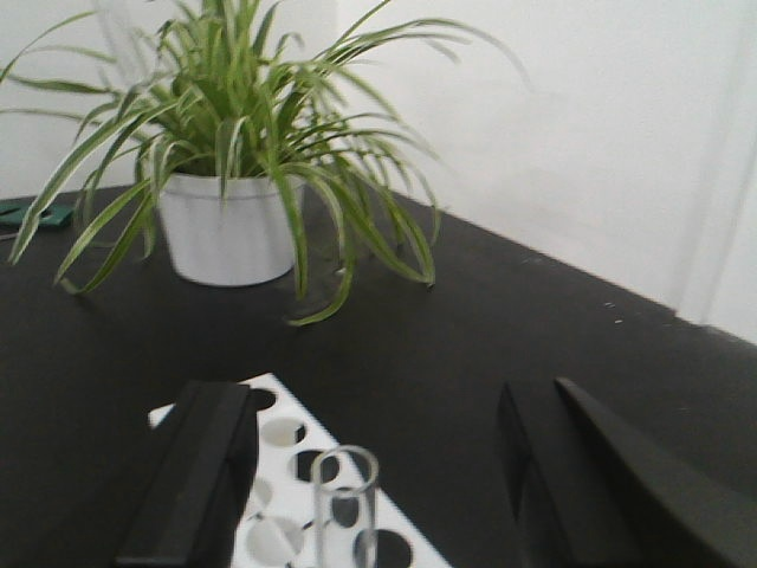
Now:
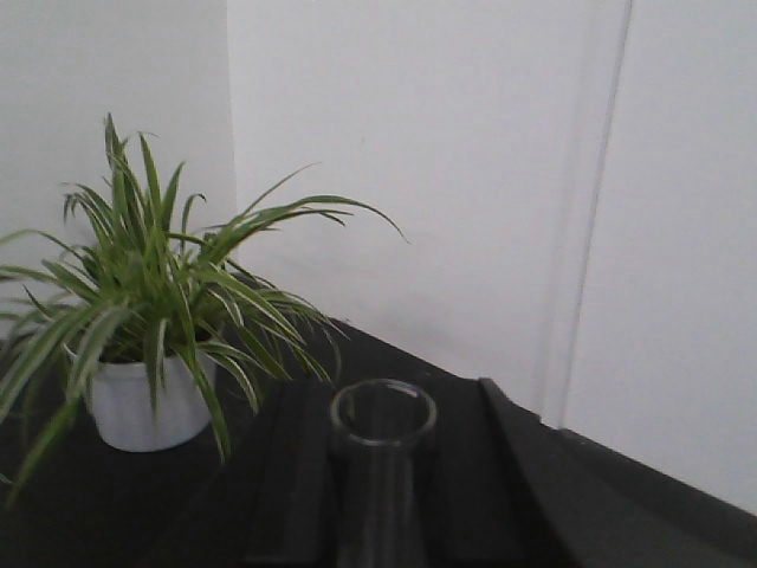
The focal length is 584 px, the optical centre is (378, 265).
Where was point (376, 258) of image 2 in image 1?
[488, 129]
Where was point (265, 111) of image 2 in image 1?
out of view
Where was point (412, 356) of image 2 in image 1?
[518, 244]
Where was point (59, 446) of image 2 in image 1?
[132, 272]
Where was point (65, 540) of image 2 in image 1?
[123, 348]
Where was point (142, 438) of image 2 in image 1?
[216, 271]
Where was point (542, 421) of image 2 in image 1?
[677, 318]
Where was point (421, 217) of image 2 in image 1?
[550, 70]
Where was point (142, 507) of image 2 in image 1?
[209, 331]
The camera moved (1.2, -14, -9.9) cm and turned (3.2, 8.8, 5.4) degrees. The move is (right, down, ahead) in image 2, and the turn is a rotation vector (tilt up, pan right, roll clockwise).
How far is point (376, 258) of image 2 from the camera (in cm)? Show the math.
Same point in image 1: (488, 129)
Lens distortion: small
Without the rotation = (488, 129) rotated by (-3.2, -8.8, -5.4) degrees = (385, 159)
Shift in y = 159 - 258 = -99 px
Pixels from centre = 159 - 265 = -106 px
Depth = (focal length * move down - pixels from centre * move ahead) / shift = (584 * (-14) - (-106) * (-9.9)) / (-99) = (-8176 - 1049.4) / (-99) = -9225.4 / (-99) = 93.2 cm
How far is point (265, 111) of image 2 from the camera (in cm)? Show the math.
Same point in image 1: out of view, so can't triangulate
Depth: about 104.7 cm
